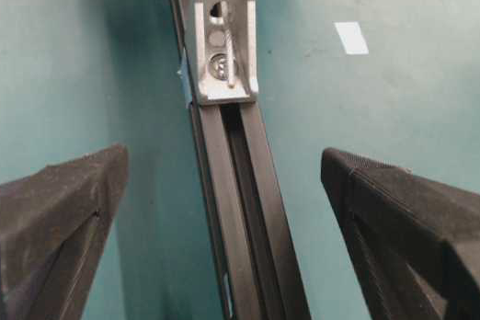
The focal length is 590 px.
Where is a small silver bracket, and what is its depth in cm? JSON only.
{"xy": [220, 32], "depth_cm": 18.4}
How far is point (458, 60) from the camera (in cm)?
25.0
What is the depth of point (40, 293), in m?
0.131
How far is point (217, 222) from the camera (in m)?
0.162
